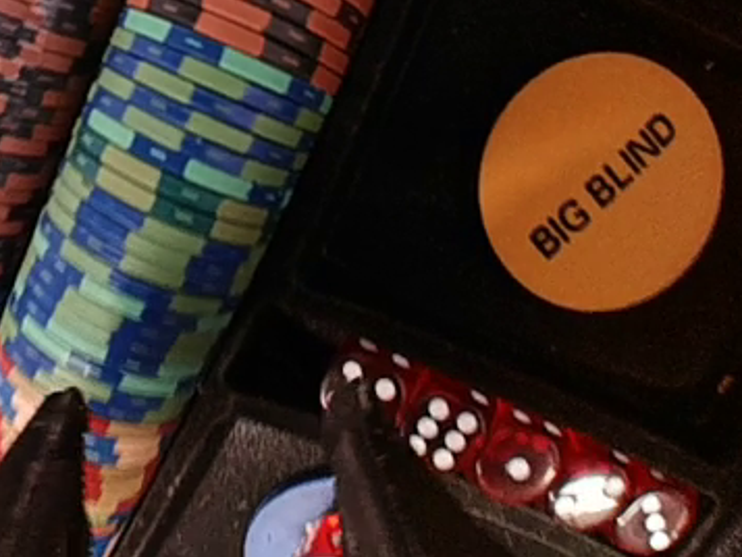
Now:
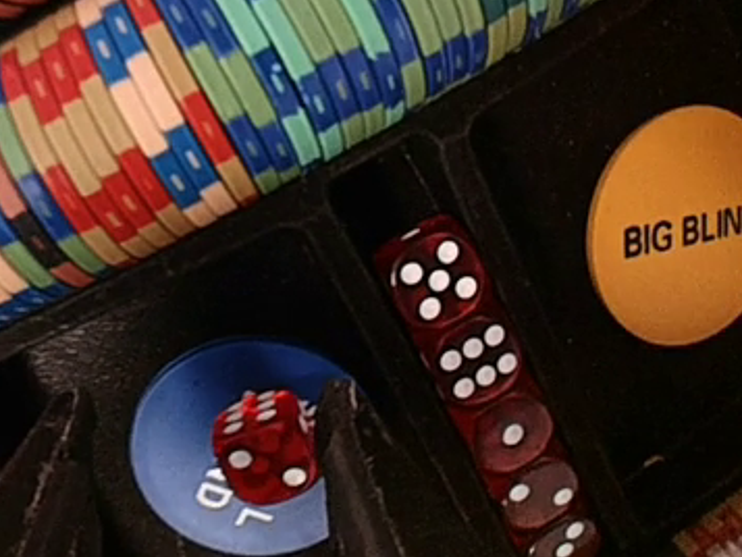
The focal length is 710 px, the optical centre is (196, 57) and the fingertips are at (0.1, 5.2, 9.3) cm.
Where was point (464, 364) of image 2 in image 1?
[429, 443]
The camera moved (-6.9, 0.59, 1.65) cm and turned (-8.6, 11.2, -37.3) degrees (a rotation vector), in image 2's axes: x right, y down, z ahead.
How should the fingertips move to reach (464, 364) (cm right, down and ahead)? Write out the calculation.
In image 1: (429, 443)
Lens distortion: too large to triangulate
Depth by eye ≈ 10.5 cm
Right of the camera ≈ 4.5 cm
Down from the camera ≈ 5.1 cm
Offset = (right, down, depth) - fingertips = (4.5, 5.1, 10.5) - (0.1, 5.2, 9.3) = (4.4, -0.1, 1.2) cm
Between the fingers? maybe
